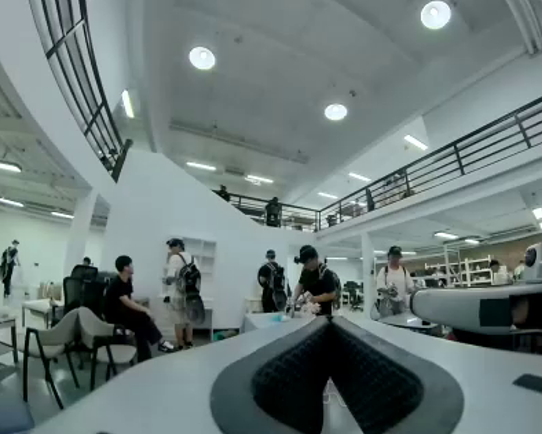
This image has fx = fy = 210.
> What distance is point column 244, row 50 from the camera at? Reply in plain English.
Looks like 14.2 feet.
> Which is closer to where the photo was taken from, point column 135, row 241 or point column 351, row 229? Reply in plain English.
That would be point column 135, row 241.
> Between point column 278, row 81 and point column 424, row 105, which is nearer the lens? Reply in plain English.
Going with point column 424, row 105.
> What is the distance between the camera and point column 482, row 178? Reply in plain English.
Its depth is about 7.6 feet.
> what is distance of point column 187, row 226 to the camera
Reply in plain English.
15.2 feet.
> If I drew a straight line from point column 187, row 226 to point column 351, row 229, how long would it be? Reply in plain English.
About 14.4 feet, straight-line.
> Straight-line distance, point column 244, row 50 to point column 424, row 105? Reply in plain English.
Approximately 15.3 feet.
